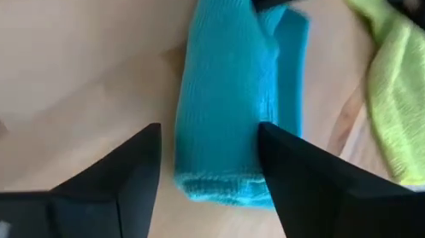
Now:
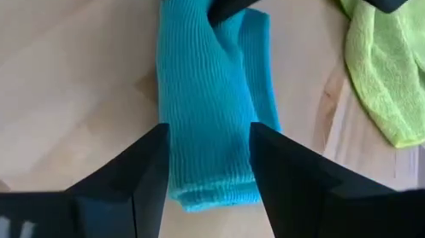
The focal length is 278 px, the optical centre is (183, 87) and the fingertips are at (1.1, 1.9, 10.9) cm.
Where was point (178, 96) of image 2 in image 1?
[205, 77]
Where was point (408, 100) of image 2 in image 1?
[419, 139]
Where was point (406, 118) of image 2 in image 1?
[414, 156]
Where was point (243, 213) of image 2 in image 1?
[244, 215]
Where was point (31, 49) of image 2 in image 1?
out of view
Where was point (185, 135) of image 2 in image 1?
[205, 118]
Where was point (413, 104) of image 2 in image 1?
[423, 144]
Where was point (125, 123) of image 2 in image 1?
[143, 91]
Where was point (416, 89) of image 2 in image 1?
out of view
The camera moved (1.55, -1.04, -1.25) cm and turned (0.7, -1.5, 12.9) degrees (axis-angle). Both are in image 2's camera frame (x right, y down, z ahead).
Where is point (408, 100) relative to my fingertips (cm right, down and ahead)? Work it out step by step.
Same point in image 1: (419, 139)
Lens distortion: small
Without the rotation = (419, 139) rotated by (-0.7, 1.5, -12.9) degrees = (438, 88)
Disparity in x = 438 - 408 = 30 px
Pixels from centre = 438 - 183 = 255 px
Depth = (focal length * move right - pixels from centre * move ahead) / disparity = (278 * 1.55 - 255 * (-1.25)) / 30 = (430.9 - (-318.75)) / 30 = 749.65 / 30 = 25.0 cm
Right of the camera: about 20.6 cm
Down from the camera: about 1.2 cm
From the fingertips = (right, down, depth) - fingertips = (20.6, 1.2, 25.0) - (1.1, 1.9, 10.9) = (19.5, -0.7, 14.1) cm
Between the fingers? no
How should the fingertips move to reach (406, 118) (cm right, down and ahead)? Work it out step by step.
Same point in image 1: (414, 156)
Lens distortion: small
Without the rotation = (414, 156) rotated by (-0.7, 1.5, -12.9) degrees = (437, 106)
Disparity in x = 437 - 406 = 31 px
Pixels from centre = 437 - 183 = 254 px
Depth = (focal length * move right - pixels from centre * move ahead) / disparity = (278 * 1.55 - 254 * (-1.25)) / 31 = (430.9 - (-317.5)) / 31 = 748.4 / 31 = 24.1 cm
Right of the camera: about 19.6 cm
Down from the camera: about 2.7 cm
From the fingertips = (right, down, depth) - fingertips = (19.6, 2.7, 24.1) - (1.1, 1.9, 10.9) = (18.5, 0.8, 13.2) cm
Between the fingers? no
